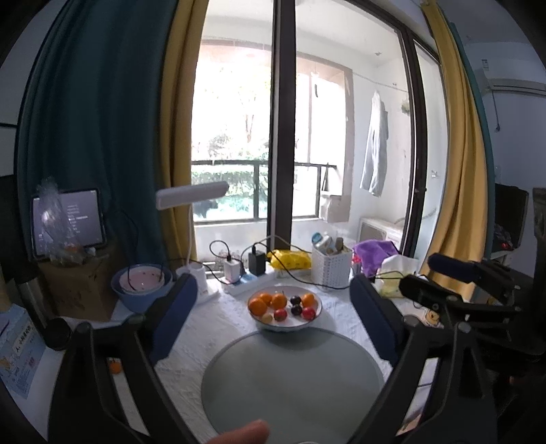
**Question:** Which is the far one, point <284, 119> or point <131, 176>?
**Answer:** point <284, 119>

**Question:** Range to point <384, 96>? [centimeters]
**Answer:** 128.7 centimetres

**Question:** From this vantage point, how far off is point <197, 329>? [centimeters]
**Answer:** 40.1 centimetres

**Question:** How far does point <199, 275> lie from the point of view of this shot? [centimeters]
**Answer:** 53.7 centimetres

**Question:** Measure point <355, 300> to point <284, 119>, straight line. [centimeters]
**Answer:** 64.0 centimetres

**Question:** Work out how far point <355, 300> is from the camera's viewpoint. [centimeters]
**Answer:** 10.3 centimetres

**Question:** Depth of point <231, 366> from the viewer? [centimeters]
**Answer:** 31.0 centimetres

